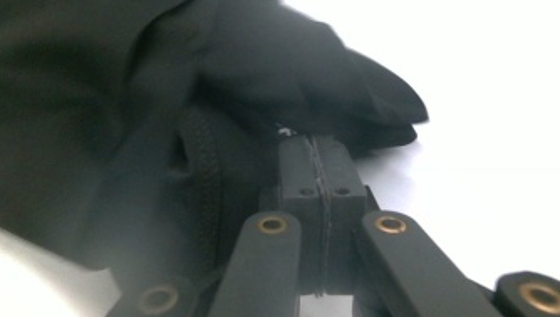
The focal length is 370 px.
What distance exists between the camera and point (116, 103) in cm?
11.7

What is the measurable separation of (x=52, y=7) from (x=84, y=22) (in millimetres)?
13

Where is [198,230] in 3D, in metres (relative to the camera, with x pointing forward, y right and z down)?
(0.101, -0.022, 0.020)

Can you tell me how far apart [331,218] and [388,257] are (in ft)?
0.065

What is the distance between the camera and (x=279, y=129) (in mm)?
126

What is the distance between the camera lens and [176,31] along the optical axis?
0.375 ft

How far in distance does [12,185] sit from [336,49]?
118 mm

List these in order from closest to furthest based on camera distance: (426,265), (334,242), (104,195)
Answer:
(426,265)
(334,242)
(104,195)

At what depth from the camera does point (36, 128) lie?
116 millimetres

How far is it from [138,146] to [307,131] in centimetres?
5.6

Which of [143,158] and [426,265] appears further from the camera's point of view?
[143,158]

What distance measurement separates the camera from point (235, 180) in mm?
102

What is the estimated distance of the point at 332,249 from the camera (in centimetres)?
8.3

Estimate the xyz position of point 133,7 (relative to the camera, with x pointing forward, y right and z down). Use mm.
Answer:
(112, -46, -48)

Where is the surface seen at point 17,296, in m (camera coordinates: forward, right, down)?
(0.129, -0.093, 0.049)

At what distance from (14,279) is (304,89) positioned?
0.125 m

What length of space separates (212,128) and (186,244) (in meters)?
0.034

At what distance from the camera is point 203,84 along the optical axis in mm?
114

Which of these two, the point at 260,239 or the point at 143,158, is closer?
the point at 260,239

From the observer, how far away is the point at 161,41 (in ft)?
0.375

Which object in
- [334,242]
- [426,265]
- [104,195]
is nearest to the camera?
[426,265]

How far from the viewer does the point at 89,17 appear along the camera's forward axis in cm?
11.1
